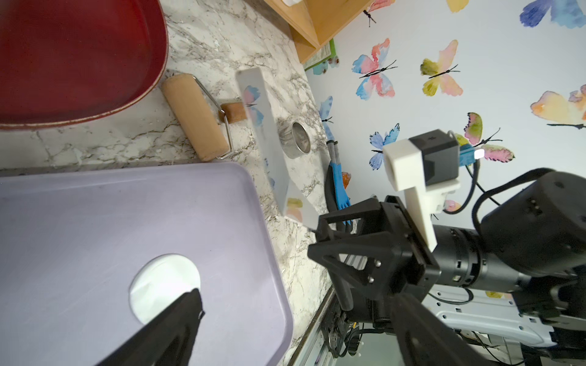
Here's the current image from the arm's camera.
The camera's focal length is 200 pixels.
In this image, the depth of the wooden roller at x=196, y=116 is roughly 25.0 centimetres.
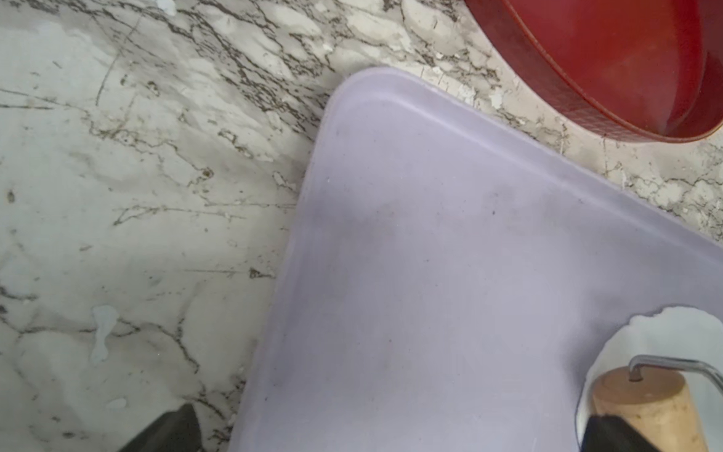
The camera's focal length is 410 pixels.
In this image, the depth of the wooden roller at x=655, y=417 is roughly 17.1 centimetres.
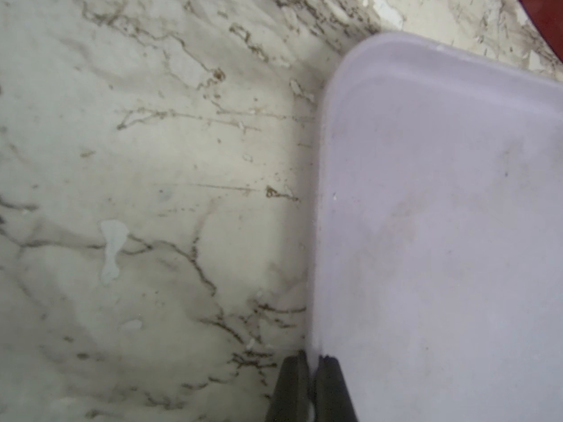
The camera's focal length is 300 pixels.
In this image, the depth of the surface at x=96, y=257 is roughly 8.8 centimetres.
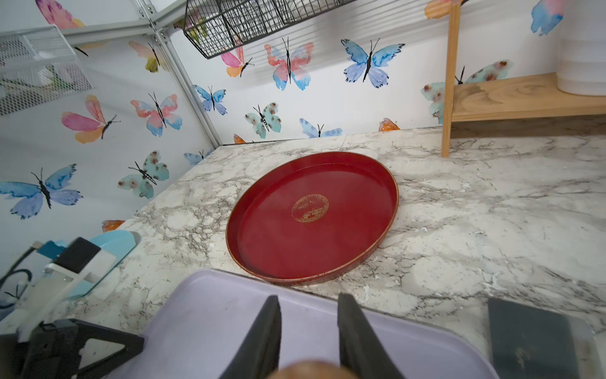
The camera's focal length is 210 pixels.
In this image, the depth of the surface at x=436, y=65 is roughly 45.4 centimetres.
